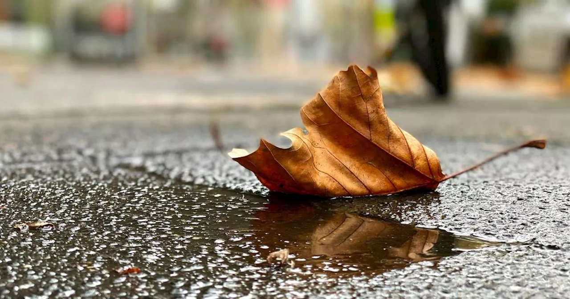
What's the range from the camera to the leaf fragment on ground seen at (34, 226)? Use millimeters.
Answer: 483 mm from the camera.
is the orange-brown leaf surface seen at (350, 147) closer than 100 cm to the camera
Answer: Yes
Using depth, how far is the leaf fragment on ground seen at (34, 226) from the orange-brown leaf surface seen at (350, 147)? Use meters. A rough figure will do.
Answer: approx 0.17 m
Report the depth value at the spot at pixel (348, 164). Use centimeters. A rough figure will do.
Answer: About 55 cm from the camera.
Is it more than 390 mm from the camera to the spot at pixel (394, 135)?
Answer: Yes
